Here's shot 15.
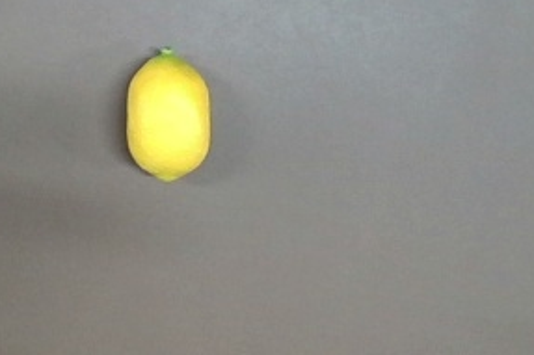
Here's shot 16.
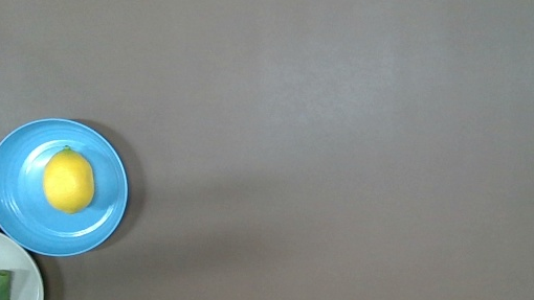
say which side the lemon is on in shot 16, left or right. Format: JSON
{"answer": "left"}

